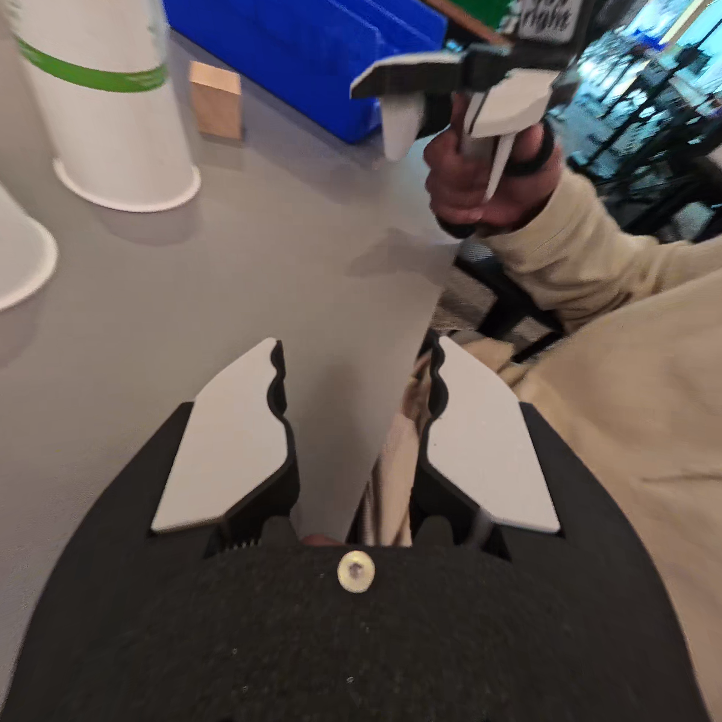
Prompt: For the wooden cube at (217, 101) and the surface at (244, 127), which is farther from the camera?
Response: surface at (244, 127)

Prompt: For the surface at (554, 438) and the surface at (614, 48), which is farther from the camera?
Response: surface at (614, 48)

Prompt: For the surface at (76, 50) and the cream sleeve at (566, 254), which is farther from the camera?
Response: cream sleeve at (566, 254)

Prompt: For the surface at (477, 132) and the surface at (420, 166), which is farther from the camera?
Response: surface at (420, 166)

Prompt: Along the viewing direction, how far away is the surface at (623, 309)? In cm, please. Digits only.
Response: 31.4

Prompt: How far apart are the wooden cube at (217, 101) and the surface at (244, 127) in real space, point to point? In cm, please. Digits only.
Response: 4.6

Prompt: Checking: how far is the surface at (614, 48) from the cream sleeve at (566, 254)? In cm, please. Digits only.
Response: 610.5

